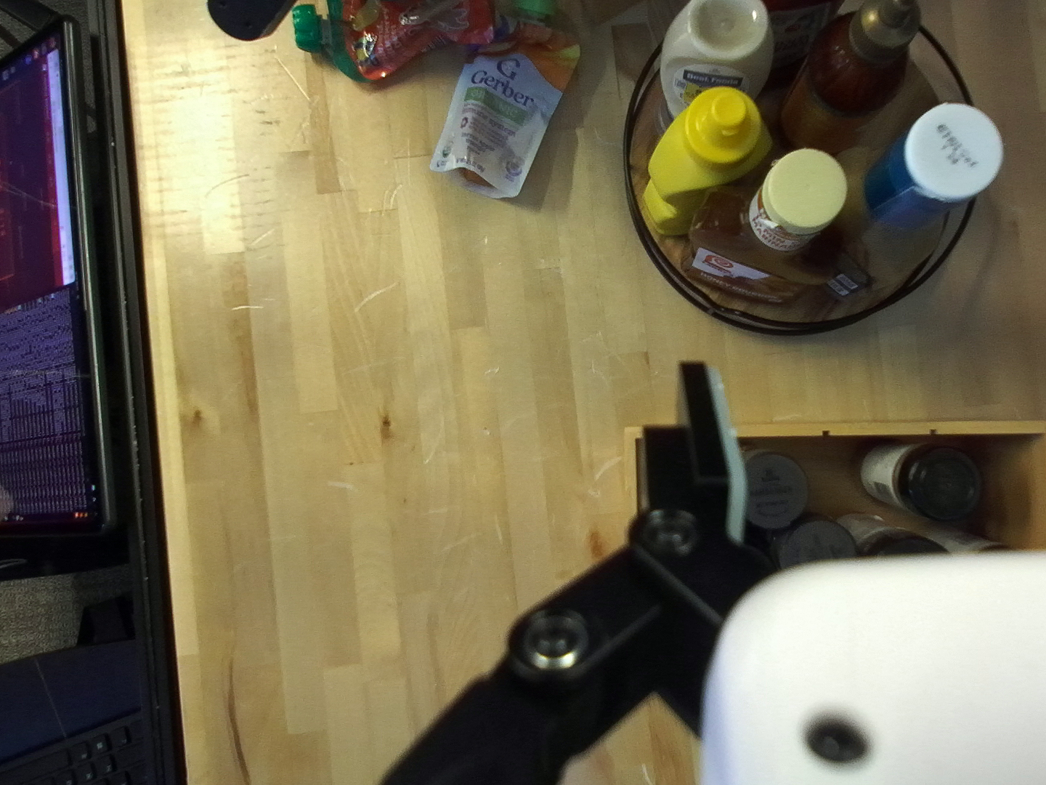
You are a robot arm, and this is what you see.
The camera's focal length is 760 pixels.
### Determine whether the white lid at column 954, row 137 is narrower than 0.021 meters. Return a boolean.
false

